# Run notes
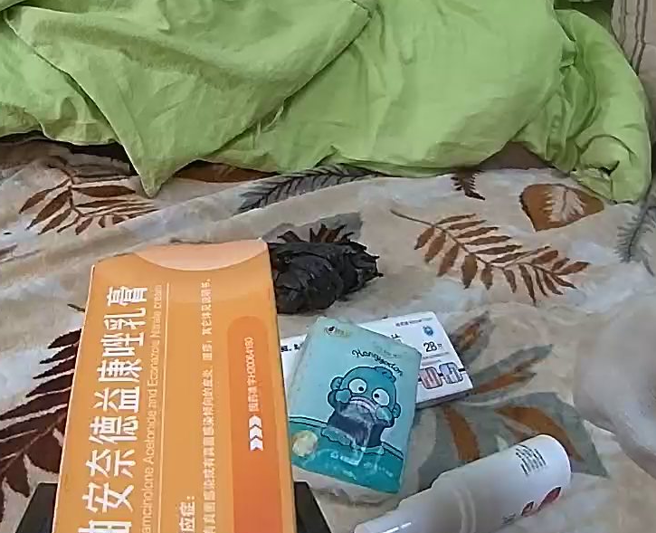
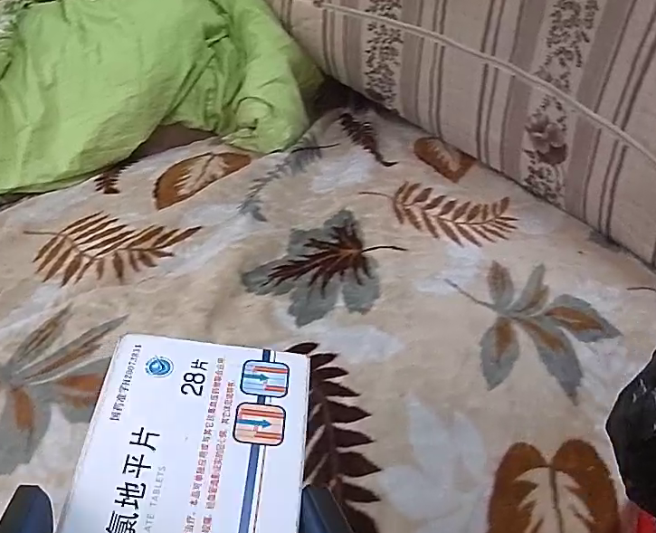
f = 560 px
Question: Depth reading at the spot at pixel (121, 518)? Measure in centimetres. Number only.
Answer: 9.7

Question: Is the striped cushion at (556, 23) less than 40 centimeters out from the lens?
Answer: no

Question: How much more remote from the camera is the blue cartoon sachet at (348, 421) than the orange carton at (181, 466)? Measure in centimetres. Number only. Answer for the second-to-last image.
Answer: 12.5

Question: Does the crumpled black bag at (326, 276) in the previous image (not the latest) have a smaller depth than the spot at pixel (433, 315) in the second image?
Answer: yes

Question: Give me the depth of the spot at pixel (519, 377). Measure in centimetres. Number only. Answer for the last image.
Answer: 35.8

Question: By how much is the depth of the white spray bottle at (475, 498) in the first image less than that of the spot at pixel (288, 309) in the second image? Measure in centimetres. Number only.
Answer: 21.9

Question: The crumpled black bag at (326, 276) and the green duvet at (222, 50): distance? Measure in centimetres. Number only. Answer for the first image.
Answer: 30.2

